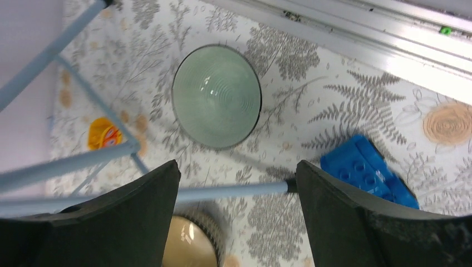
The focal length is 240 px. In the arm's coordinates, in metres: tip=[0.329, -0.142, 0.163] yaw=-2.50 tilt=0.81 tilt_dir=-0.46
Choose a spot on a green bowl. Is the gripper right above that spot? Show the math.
Green bowl: at (217, 97)
Spot straight below the gripper: (294, 131)
Gap right in the image: about -0.094 m
Gap up in the image: about 0.041 m
Image right, in the arm's axes = (cos(yaw), sin(yaw)) = (cos(-2.50), sin(-2.50)) = (-0.801, -0.598)
Image up, in the arm's axes = (-sin(yaw), cos(yaw)) = (0.598, -0.801)
Move = gap right * image right + gap up * image up = -0.094 * (-0.801, -0.598) + 0.041 * (0.598, -0.801) = (0.100, 0.023) m
Target = tip + move = (0.329, -0.142) + (0.100, 0.023) = (0.429, -0.119) m
Distance to move = sqrt(0.100^2 + 0.023^2) = 0.103 m
Lined up (within 0.02 m)? 0.103 >= 0.02, so no
